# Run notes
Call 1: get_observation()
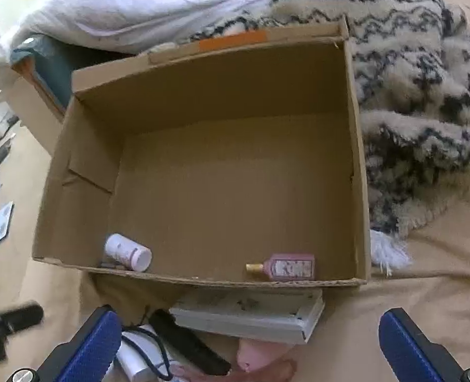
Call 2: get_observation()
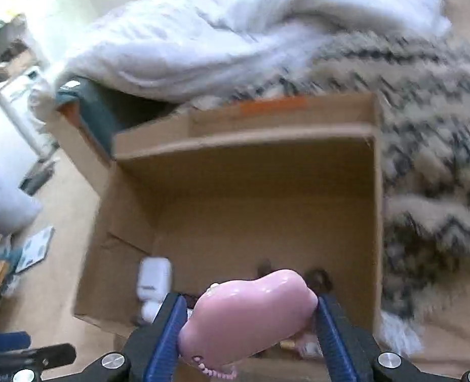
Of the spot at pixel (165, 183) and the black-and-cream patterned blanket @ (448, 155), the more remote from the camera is the spot at pixel (165, 183).
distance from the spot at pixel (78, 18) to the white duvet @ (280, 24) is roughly 347.9 cm
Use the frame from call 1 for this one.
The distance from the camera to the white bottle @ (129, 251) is 30.1 cm.
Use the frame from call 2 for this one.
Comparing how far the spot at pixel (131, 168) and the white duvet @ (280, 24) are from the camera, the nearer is the spot at pixel (131, 168).
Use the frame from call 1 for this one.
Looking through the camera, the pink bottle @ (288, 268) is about 26.0 cm away.
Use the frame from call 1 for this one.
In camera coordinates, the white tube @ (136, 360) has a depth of 21.9 cm.
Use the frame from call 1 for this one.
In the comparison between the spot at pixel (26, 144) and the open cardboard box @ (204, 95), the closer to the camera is the open cardboard box @ (204, 95).
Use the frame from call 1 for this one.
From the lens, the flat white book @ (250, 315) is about 21.3 cm away.
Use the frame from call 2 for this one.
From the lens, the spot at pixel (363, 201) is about 31.1 cm away.
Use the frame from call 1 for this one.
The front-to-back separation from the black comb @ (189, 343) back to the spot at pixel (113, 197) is 12.4 cm.
